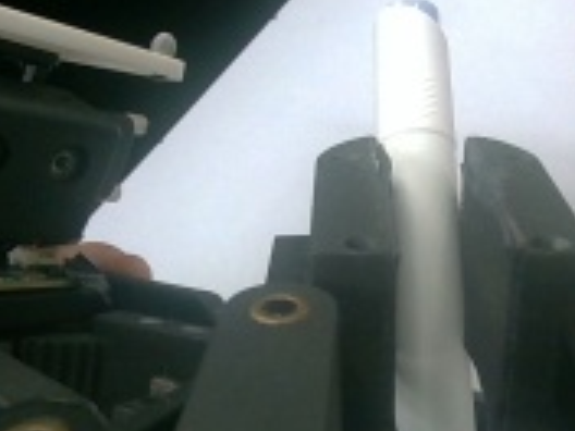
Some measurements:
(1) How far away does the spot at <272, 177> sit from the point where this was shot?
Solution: The spot at <272, 177> is at a depth of 13.9 inches.
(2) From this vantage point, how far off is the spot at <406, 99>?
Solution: The z-distance from the camera to the spot at <406, 99> is 3.9 inches.
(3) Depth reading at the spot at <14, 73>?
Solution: From the lens, the spot at <14, 73> is about 6.6 inches away.
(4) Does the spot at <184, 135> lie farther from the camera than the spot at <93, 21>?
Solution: no
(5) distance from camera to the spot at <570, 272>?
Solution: Looking through the camera, the spot at <570, 272> is about 2.9 inches away.
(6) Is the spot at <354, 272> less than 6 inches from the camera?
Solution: yes
